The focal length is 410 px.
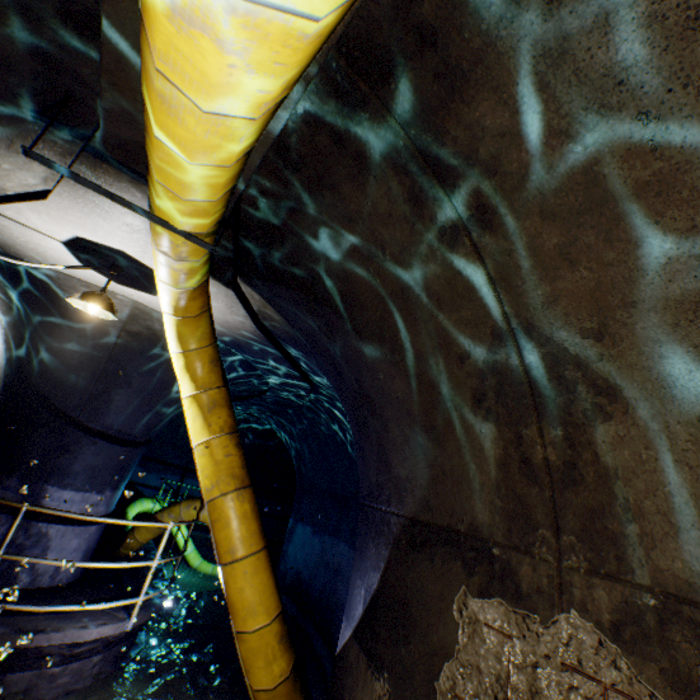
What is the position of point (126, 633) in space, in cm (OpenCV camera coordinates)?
(-304, 384, 581)

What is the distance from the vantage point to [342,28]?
55.2 inches

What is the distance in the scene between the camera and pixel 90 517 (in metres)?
5.06

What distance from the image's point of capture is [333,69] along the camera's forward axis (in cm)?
166

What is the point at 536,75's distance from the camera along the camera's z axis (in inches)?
51.4

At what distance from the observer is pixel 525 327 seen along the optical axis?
6.05ft

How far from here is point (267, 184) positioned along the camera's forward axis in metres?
2.47

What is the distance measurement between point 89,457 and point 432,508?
5819mm

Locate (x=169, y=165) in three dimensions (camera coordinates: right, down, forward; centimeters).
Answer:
(-76, -78, 169)

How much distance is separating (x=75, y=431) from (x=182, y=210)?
17.9 feet

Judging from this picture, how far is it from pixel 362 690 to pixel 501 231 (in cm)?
289

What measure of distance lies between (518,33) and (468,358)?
142 centimetres

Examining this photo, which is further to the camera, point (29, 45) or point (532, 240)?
point (29, 45)

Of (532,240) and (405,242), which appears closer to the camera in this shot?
(532,240)

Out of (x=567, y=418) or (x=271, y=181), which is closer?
(x=567, y=418)

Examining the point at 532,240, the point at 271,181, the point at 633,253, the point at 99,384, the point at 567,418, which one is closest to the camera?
the point at 633,253

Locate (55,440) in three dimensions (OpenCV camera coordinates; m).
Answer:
(-4.24, 1.28, 6.01)

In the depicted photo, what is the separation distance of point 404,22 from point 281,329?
3607 millimetres

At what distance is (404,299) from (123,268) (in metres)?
3.28

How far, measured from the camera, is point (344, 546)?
8.72 metres

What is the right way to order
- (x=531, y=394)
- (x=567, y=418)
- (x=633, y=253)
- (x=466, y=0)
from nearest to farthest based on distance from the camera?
(x=466, y=0) → (x=633, y=253) → (x=567, y=418) → (x=531, y=394)

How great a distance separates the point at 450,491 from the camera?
7.92ft

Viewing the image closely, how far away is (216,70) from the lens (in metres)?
0.92
